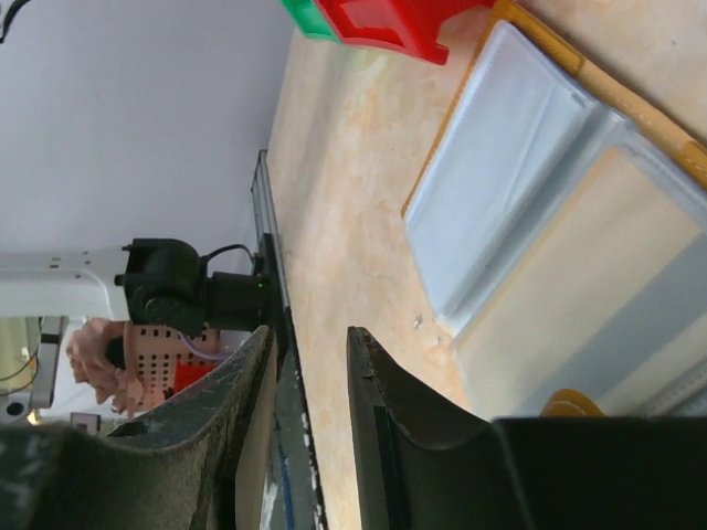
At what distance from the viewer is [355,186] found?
32.4 centimetres

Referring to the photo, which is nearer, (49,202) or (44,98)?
(44,98)

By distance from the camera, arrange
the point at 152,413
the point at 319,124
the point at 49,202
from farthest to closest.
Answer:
the point at 49,202, the point at 319,124, the point at 152,413

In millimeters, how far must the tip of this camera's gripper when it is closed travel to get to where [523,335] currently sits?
67

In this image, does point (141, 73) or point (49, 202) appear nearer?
point (141, 73)

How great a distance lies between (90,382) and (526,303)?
3.134 ft

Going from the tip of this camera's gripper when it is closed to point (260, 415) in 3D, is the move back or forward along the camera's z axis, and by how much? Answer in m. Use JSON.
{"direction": "back", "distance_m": 0.041}

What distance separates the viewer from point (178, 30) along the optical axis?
614 mm

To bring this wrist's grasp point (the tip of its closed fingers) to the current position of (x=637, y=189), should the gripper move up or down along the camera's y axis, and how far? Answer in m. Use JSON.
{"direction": "up", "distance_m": 0.040}

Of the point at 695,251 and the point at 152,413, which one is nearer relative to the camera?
the point at 152,413

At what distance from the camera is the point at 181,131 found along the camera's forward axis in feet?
2.292

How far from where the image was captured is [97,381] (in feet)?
2.944

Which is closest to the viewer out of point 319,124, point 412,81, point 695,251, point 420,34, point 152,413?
point 152,413

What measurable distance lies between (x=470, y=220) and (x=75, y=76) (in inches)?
25.74

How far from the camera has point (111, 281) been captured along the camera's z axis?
1.438 feet

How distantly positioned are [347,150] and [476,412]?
0.755 ft

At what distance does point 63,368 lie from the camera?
836 mm

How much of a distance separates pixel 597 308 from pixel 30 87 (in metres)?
0.739

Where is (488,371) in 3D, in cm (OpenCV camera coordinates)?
(4.6, 3.6, 16.6)

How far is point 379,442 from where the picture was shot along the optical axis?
81mm

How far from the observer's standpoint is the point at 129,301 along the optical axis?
44.5 cm

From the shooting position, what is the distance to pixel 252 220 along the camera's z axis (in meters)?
0.742

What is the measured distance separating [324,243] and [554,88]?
0.255m

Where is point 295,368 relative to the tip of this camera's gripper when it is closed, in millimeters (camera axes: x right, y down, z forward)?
(-38, 68, 265)

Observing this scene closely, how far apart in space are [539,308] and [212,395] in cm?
10.5

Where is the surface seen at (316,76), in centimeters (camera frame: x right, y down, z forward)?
(-3.6, -18.3, 46.2)

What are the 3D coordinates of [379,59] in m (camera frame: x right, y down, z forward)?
(0.016, -0.133, 0.309)
